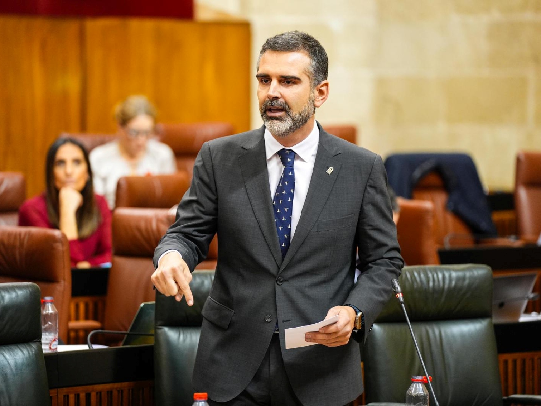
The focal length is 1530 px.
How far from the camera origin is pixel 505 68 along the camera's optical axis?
13.7 metres

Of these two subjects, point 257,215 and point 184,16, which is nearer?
point 257,215

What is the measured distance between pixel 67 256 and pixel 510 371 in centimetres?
172

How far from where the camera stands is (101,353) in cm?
485

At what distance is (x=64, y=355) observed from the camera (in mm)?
4729

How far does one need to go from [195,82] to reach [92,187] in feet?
16.2

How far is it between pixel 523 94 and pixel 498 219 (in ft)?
6.67

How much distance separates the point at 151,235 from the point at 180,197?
158 cm

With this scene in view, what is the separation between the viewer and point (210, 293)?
3763 mm

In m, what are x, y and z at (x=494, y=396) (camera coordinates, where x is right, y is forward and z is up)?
(0.74, 5.03, -0.63)

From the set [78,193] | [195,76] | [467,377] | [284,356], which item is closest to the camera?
[284,356]

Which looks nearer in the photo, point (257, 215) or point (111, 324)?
point (257, 215)

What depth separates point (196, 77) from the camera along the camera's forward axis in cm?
1310

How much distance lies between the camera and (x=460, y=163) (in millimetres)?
10817

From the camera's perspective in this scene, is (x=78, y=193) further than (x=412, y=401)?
Yes

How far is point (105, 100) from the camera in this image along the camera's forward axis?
1269 cm

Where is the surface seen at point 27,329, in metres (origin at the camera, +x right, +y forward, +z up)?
(-0.68, 4.28, -0.35)

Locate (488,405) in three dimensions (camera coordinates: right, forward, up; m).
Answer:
(0.72, 5.03, -0.67)

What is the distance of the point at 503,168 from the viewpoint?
46.0 feet

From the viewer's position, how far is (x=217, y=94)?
43.5 ft

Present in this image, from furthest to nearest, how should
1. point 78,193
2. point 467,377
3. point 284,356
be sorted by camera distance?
1. point 78,193
2. point 467,377
3. point 284,356

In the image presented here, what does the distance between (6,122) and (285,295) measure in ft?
29.5

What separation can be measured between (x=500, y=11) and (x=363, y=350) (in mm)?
8999
